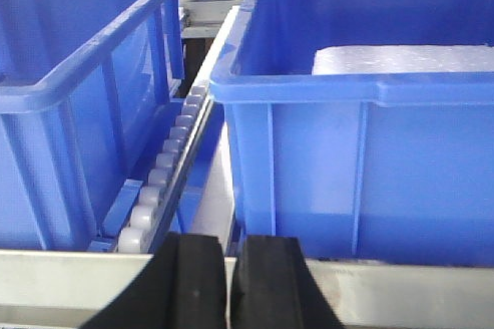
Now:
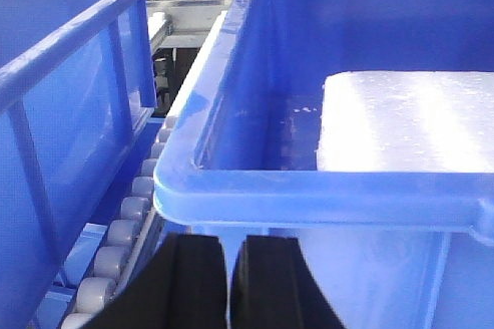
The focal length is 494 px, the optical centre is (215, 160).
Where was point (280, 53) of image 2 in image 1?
[282, 35]
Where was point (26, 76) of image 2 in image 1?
[113, 39]
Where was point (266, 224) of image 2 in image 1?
[270, 101]
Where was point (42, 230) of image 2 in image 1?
[116, 148]
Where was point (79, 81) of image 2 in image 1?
[136, 50]
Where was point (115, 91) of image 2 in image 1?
[156, 62]
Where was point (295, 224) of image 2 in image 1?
[285, 100]
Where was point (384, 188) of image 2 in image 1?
[331, 80]
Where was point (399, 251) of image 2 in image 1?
[344, 123]
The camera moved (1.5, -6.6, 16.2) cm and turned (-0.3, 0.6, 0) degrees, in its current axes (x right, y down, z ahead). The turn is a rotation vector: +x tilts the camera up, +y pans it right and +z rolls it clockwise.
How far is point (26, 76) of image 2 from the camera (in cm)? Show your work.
In image 1: (113, 39)
Lens distortion: small
With the camera's turn undone = (113, 39) rotated by (0.3, -0.6, 0) degrees = (107, 36)
Parallax in x = 107 − 26 = 81 px
Pixels from centre = 107 − 215 = -108 px
Depth = (focal length × move right − pixels from centre × move ahead) ÷ parallax = (494 × 1.5 − (-108) × 16.2) ÷ 81 = (741 − (-1749.6)) ÷ 81 = 2490.6 ÷ 81 = 30.7 cm
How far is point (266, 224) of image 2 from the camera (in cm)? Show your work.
In image 1: (270, 101)
Lens distortion: small
With the camera's turn undone = (270, 101) rotated by (0.3, -0.6, 0) degrees = (265, 98)
Parallax in y = 98 − 224 = -126 px
Pixels from centre = 98 − 160 = -62 px
Depth = (focal length × move down − pixels from centre × move ahead) ÷ parallax = (494 × (-6.6) − (-62) × 16.2) ÷ (-126) = (-3260.4 − (-1004.4)) ÷ (-126) = -2256 ÷ (-126) = 17.9 cm
